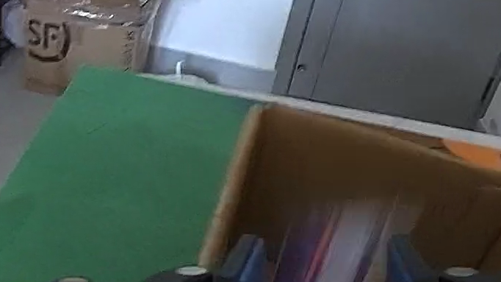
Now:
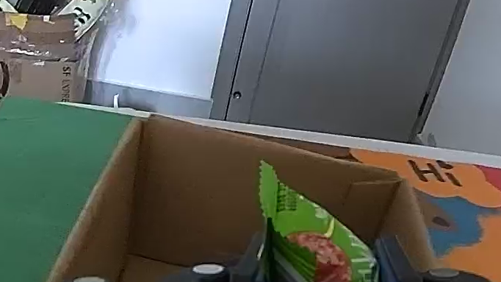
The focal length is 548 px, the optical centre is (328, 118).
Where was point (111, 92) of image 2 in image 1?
[172, 58]
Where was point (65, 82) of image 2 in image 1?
[127, 46]
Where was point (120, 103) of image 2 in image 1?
[183, 70]
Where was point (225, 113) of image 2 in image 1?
[288, 86]
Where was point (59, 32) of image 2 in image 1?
out of view
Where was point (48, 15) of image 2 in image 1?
out of view
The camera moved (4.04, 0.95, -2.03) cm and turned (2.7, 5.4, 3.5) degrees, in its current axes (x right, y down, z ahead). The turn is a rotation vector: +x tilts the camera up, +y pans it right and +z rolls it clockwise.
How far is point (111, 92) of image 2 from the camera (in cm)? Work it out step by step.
Same point in image 1: (172, 58)
Lens distortion: too large to triangulate
Estimated depth ≈ 185.8 cm
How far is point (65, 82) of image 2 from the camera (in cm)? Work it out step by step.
Same point in image 1: (127, 46)
Lens distortion: too large to triangulate
Estimated depth ≈ 151.3 cm
